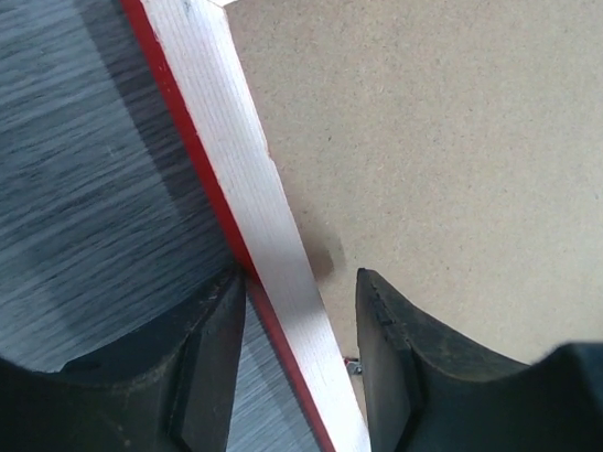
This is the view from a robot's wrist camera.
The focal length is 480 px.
- the spot at (x=365, y=305) to the spot at (x=405, y=153) dist (mm): 67
- depth of the spot at (x=471, y=42) (mm): 162
- the spot at (x=365, y=305) compared to the spot at (x=6, y=61), nearer: spot at (x=6, y=61)
- camera range to the spot at (x=405, y=153) (mm): 165
- measured distance the spot at (x=535, y=339) to the spot at (x=6, y=61) (mm): 271
- farthest of the spot at (x=0, y=124) and the spot at (x=535, y=339): spot at (x=535, y=339)
- straight-line distance the spot at (x=471, y=42) to the spot at (x=0, y=124) (mm): 143
